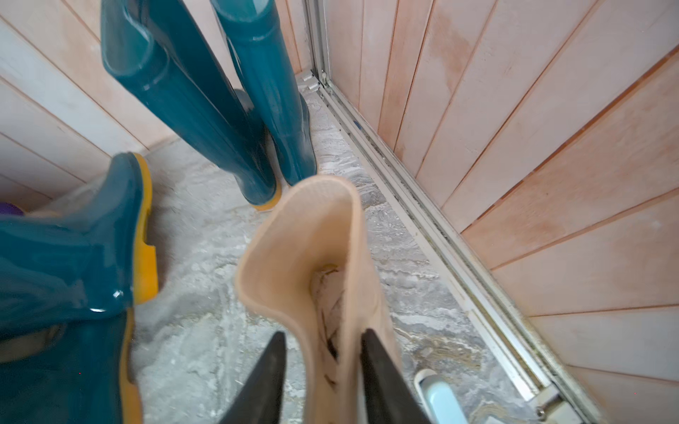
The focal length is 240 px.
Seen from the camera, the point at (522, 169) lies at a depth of 25.5 centimeters.
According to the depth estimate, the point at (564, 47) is 17.9 centimeters from the camera.
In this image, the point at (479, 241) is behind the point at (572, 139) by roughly 15.9 centimeters.
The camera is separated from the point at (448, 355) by 29.7 centimeters.
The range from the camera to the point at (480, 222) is 34.5 centimeters.
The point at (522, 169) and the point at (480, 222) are 10.8 centimeters apart.
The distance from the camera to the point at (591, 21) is 16.0 centimeters.
